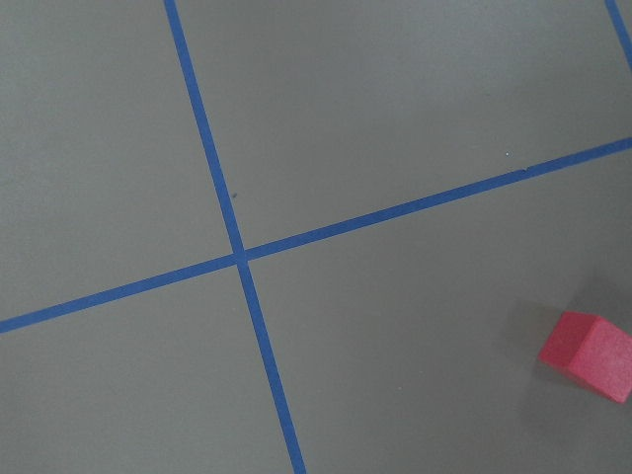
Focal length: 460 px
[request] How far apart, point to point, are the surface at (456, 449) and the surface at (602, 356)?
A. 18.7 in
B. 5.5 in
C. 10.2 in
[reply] B
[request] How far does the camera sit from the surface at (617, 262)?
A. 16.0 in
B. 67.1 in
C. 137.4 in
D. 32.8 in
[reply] A
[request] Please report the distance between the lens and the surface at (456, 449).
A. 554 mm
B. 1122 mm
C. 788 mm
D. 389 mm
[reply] D
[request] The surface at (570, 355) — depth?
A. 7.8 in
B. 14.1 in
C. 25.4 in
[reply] B
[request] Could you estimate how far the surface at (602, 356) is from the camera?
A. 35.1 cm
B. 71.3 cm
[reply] A
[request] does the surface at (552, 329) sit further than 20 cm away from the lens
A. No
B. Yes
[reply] B
